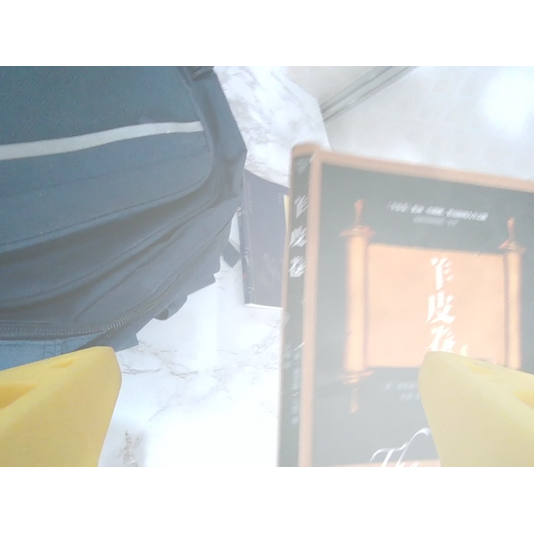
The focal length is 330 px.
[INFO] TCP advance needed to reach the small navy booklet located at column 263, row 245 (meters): 0.31
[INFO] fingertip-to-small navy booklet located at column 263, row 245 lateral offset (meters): left 0.01
